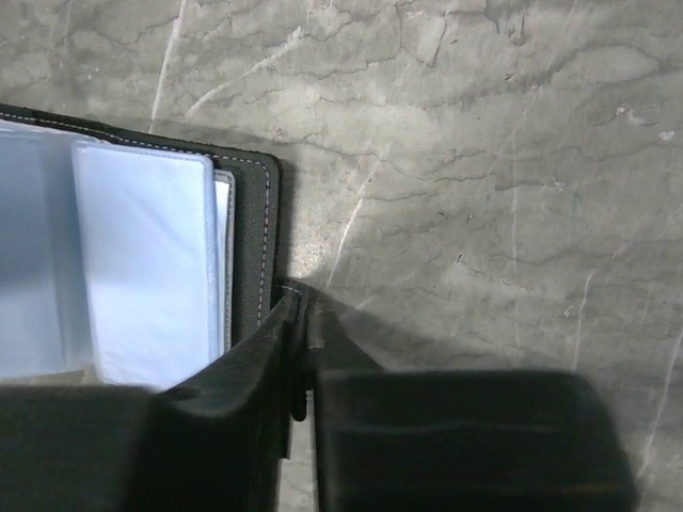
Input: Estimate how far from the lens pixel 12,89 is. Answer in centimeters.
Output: Maybe 16.7 cm.
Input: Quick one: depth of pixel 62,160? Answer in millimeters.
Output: It's 156 mm away.
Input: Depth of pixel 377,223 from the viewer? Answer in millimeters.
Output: 138 mm from the camera.
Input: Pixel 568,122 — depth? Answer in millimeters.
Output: About 115 mm.
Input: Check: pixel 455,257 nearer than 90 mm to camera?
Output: No
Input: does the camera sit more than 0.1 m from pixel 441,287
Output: Yes
